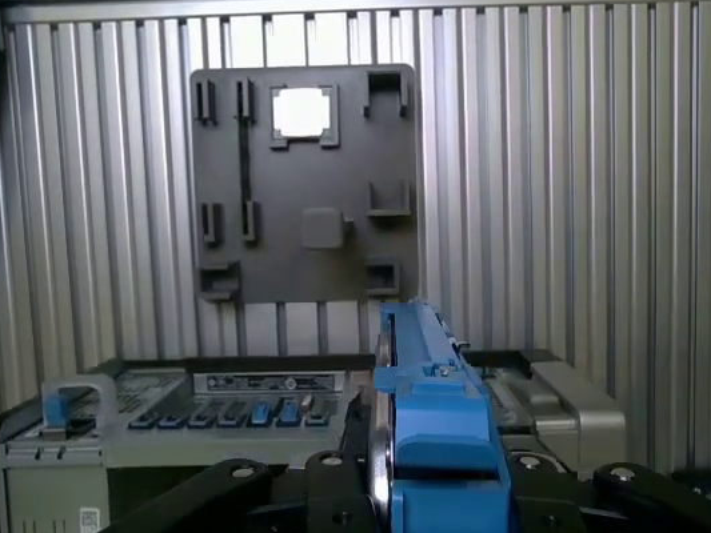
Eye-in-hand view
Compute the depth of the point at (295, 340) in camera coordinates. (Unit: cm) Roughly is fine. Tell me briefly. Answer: The point at (295, 340) sits 51 centimeters from the camera.
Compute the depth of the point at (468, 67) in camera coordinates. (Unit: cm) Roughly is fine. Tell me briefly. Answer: The point at (468, 67) sits 49 centimeters from the camera.
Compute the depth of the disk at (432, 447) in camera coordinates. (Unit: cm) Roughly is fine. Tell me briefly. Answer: The disk at (432, 447) sits 10 centimeters from the camera.
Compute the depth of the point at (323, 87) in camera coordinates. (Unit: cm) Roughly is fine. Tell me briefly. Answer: The point at (323, 87) sits 48 centimeters from the camera.
